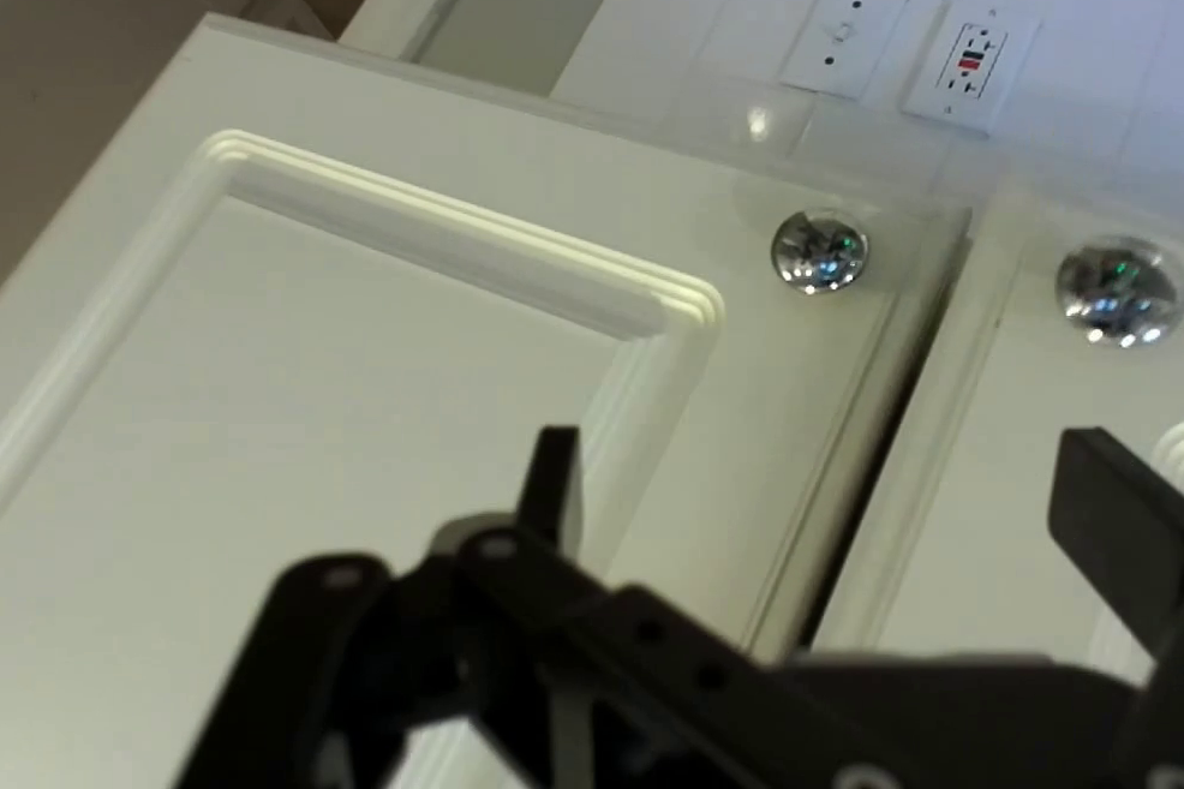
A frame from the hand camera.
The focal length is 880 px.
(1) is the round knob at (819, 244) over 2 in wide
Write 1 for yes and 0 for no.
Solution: 0
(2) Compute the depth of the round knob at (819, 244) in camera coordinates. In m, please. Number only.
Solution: 0.284
